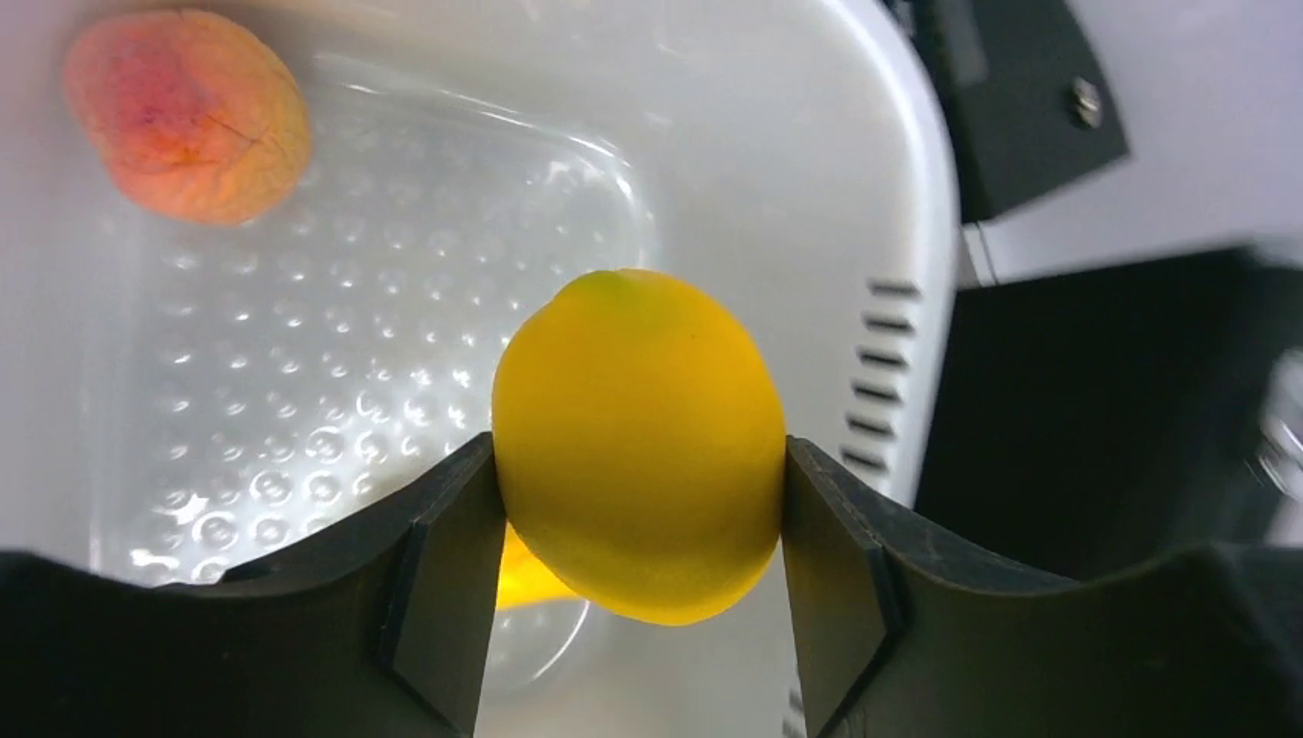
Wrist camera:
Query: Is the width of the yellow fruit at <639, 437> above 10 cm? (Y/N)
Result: N
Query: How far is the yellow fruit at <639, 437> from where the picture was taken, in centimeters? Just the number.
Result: 11.8
